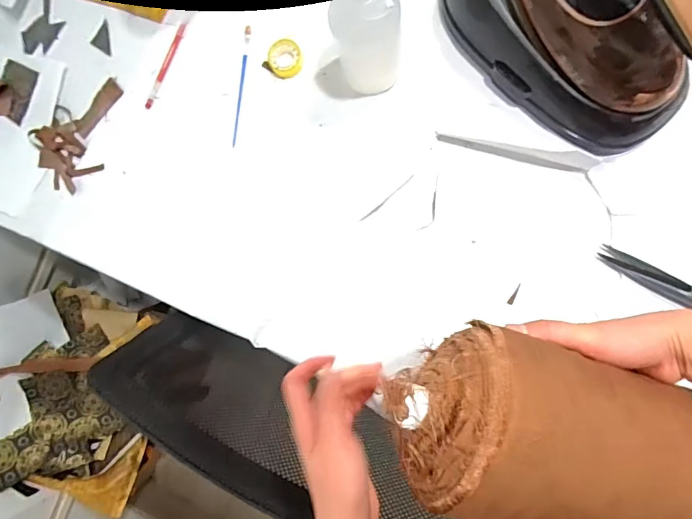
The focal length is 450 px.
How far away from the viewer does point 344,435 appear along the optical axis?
350 millimetres

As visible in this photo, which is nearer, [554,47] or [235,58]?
[554,47]

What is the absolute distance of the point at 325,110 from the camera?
0.599 m

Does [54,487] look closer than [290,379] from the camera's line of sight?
No

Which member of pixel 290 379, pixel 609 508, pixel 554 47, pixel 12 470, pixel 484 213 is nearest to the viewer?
pixel 609 508

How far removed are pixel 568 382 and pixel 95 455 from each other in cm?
101.6

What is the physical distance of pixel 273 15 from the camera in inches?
23.76

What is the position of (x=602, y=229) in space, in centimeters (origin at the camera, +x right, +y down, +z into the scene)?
(30.1, -3.6, 53.0)

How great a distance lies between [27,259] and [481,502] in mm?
1074

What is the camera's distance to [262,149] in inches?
23.80

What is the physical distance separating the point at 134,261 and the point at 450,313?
41.9 cm

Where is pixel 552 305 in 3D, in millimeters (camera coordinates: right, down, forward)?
(245, 54, 534)

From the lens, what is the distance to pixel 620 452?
27.9 cm

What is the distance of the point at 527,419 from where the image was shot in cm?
26.8

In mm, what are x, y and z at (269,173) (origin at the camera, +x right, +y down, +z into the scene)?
(-102, -115, 600)

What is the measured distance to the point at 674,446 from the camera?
28.6cm

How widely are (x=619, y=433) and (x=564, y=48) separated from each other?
38.8 centimetres

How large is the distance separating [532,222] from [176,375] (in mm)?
943

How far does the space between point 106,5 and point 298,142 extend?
353mm

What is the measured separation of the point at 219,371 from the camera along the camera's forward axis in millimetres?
1245

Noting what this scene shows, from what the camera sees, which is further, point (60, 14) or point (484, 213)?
point (60, 14)

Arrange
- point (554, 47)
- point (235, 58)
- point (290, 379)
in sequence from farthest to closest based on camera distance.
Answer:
point (235, 58) → point (554, 47) → point (290, 379)

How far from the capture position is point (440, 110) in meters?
0.568
